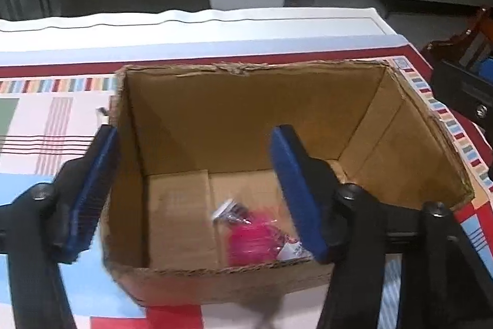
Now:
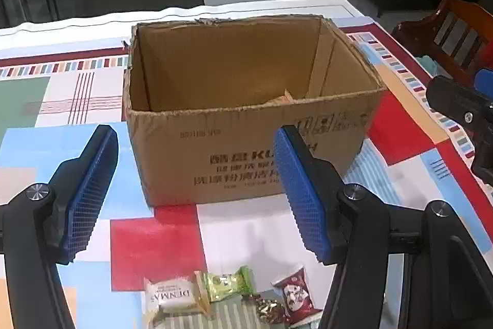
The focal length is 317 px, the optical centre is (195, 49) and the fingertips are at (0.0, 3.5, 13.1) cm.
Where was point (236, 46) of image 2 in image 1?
[260, 96]
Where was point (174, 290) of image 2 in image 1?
out of view
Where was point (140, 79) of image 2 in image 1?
[129, 139]
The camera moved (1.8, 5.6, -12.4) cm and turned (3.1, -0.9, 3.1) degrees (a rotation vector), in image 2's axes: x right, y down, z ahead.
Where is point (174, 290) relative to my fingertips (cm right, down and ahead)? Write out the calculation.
In image 1: out of view, so can't triangulate
Depth by eye ≈ 21.6 cm
Right of the camera ≈ -1.9 cm
Down from the camera ≈ 20.9 cm
From the fingertips = (right, down, depth) - fingertips = (-1.9, 20.9, 21.6) - (0.0, 3.5, 13.1) = (-1.9, 17.4, 8.5) cm
Between the fingers? no
